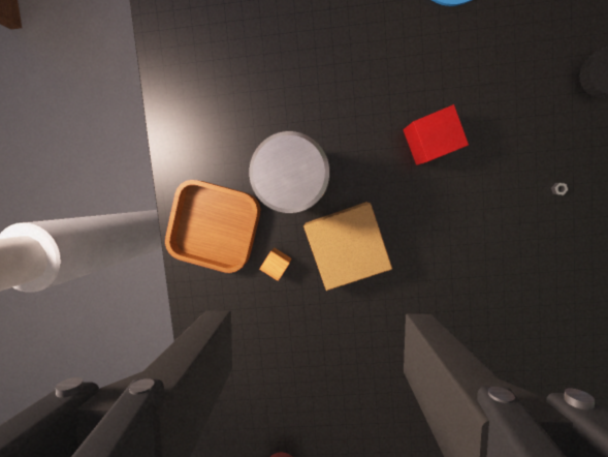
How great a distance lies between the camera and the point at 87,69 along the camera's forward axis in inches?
48.94

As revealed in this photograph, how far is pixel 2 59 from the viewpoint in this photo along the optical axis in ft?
4.136

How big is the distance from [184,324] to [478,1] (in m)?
0.532

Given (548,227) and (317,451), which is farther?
(317,451)

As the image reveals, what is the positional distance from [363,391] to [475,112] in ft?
1.232

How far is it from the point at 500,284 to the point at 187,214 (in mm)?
402

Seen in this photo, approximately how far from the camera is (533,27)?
0.364 meters

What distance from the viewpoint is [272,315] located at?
16.62 inches

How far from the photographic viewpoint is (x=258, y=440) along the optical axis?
0.443m

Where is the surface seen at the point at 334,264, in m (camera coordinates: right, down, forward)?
(0.035, 0.041, 0.368)

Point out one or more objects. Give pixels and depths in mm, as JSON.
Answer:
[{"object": "can", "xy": [289, 172], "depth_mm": 291}, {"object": "block", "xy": [276, 264], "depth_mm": 388}, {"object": "tray", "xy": [212, 225], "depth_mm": 411}, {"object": "nut", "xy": [555, 187], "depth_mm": 375}, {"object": "box", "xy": [348, 245], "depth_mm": 365}]

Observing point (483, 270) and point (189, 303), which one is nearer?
point (483, 270)

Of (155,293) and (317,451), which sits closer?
(317,451)

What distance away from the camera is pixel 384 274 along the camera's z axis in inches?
16.00

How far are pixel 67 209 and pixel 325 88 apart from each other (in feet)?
4.428

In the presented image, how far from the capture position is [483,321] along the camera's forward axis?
0.405 metres

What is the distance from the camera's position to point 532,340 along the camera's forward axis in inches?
15.87

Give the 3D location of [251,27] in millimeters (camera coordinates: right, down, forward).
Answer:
(-63, -241, 385)
